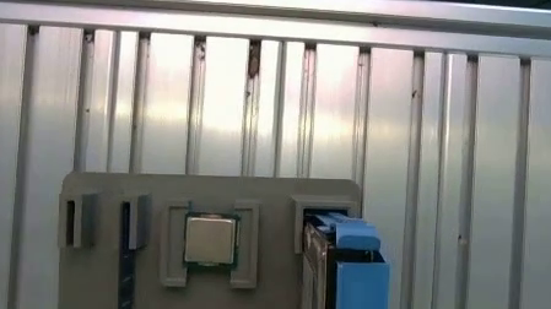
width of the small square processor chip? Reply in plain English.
Maybe 3.4 cm.
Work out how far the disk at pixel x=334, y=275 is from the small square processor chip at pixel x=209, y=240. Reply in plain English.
15.3 cm or so.
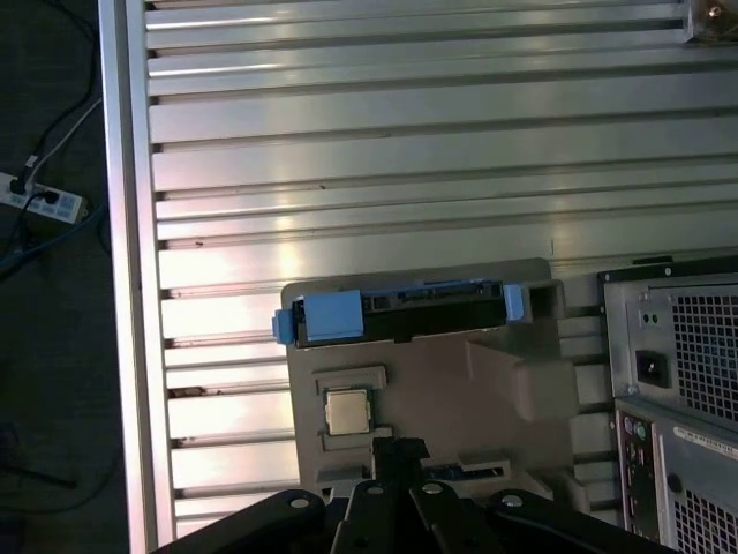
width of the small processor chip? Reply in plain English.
Maybe 3.5 cm.
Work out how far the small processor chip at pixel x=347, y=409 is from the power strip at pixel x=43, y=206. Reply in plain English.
121.7 cm or so.
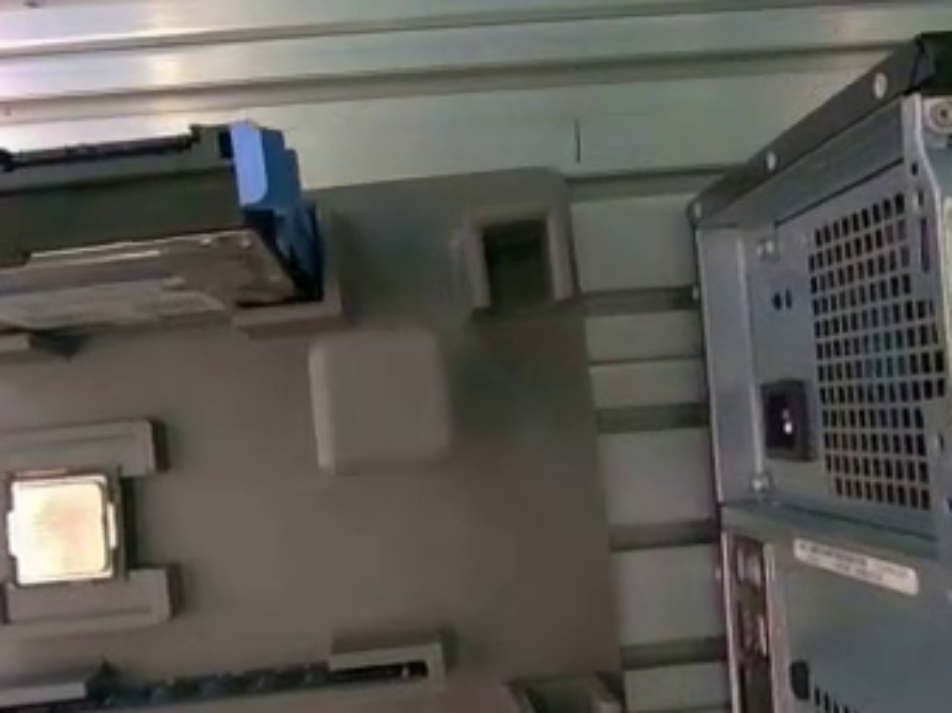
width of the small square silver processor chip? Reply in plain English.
Maybe 3.5 cm.
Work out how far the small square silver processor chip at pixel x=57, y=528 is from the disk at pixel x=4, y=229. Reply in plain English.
15.6 cm or so.
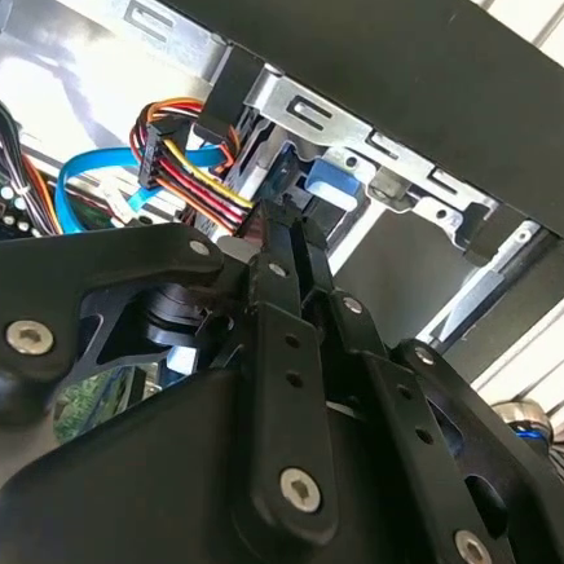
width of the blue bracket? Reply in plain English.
Maybe 1.1 cm.
